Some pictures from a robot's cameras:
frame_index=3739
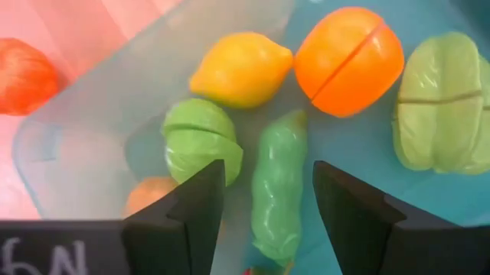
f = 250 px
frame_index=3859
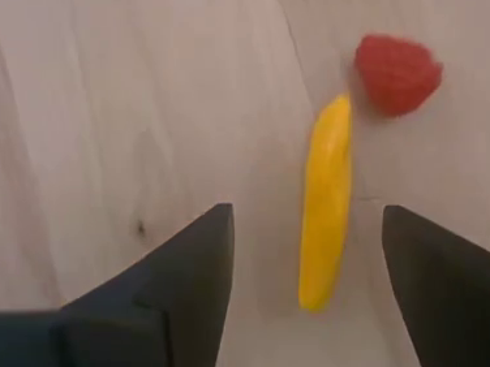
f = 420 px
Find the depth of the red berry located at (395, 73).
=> ~13.0 cm
